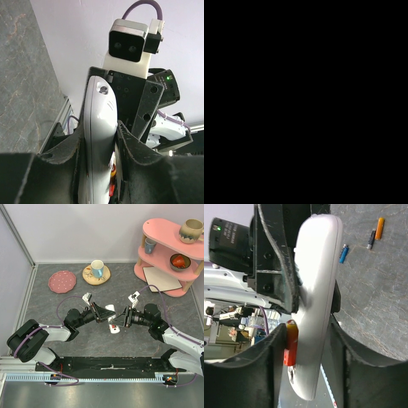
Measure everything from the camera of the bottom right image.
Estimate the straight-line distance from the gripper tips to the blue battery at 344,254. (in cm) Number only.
33.6
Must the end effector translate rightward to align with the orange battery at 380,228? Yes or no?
yes
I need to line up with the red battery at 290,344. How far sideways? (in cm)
left: 1.3
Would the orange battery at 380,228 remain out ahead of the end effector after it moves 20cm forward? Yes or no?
yes
